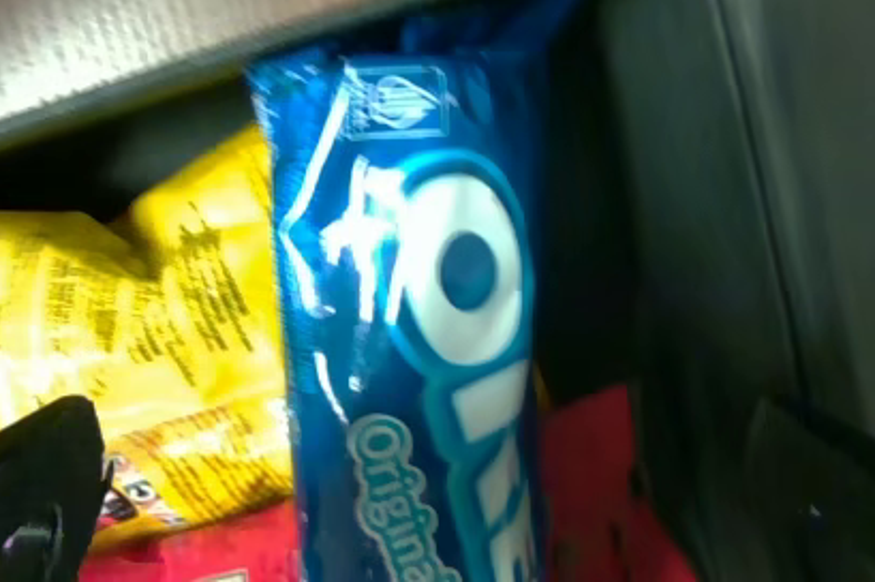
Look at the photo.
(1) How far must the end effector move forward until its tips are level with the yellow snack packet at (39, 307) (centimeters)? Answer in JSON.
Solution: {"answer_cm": 3.9}
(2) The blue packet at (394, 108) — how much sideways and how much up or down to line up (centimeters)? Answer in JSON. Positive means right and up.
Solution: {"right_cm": -0.3, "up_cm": 4.3}
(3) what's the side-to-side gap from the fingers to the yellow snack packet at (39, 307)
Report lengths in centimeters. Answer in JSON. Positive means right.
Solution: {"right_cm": -7.2}
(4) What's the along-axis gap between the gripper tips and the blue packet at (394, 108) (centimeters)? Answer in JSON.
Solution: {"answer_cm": 1.8}
